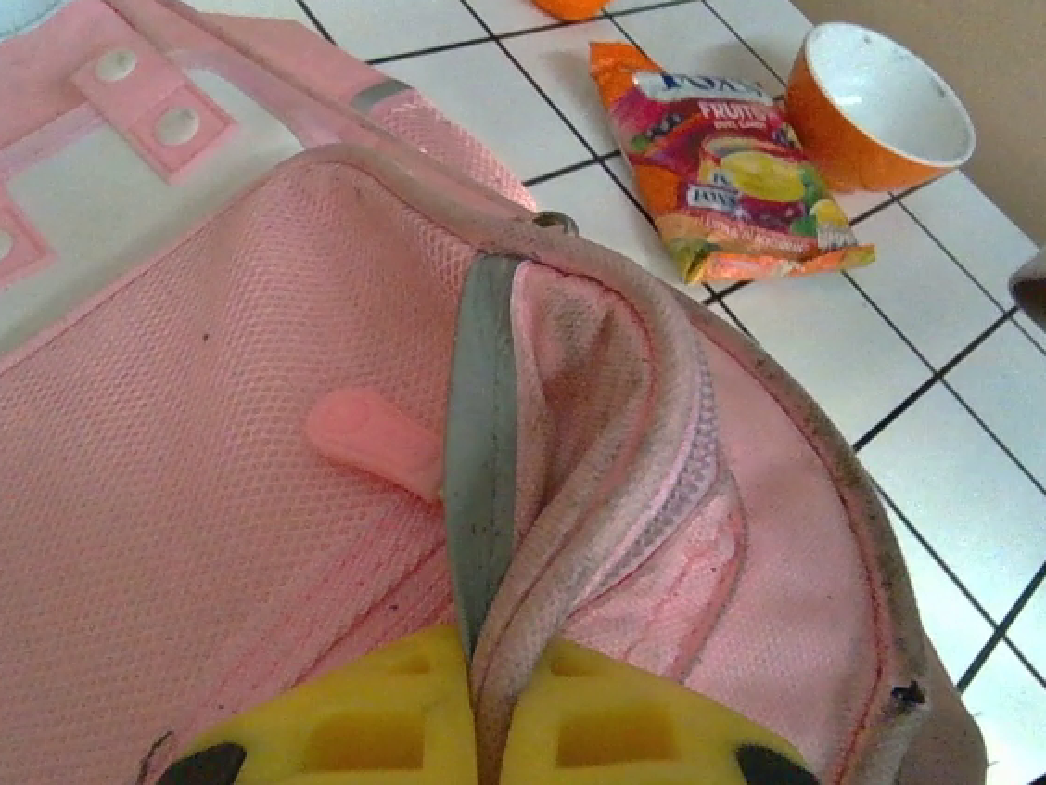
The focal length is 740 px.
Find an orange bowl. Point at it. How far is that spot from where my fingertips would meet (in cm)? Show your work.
Where the fingertips would meet: at (469, 666), depth: about 9.4 cm
Orange bowl: at (878, 106), depth: about 46.7 cm
Ahead = object depth - fingertip depth = 46.7 - 9.4 = 37.3 cm
Right of the fingertips: about 26.9 cm
Down from the fingertips: about -22.2 cm
Straight-line distance = sqrt(ahead^2 + right^2 + down^2) = sqrt(37.3^2 + 26.9^2 + (-22.2)^2) = 51.1 cm
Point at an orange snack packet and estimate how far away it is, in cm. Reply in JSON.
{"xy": [726, 162], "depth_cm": 38.1}
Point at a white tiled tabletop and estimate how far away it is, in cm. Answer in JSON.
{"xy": [963, 487], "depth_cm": 36.8}
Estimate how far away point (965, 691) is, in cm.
30.9
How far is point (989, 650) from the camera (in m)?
0.323
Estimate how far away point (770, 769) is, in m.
0.060
